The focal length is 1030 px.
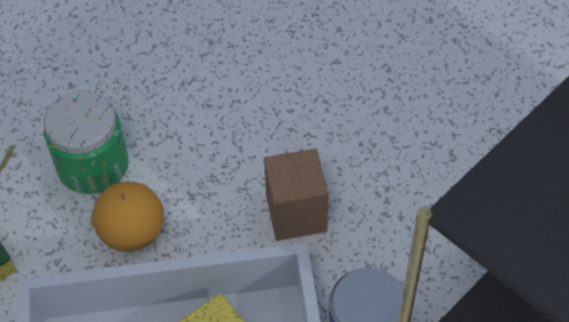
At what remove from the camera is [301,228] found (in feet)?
3.79

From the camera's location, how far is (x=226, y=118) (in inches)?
49.86

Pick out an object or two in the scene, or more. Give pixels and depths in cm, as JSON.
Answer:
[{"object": "can", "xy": [366, 308], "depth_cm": 108.2}, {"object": "box", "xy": [296, 194], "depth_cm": 110.5}]

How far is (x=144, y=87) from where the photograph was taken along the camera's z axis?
4.251 feet

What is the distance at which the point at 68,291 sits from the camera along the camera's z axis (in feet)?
3.52

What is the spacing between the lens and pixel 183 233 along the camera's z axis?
46.33 inches

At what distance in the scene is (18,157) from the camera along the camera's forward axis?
123.9cm

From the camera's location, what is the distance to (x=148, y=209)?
1.12 metres

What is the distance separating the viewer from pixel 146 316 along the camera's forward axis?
1.12m
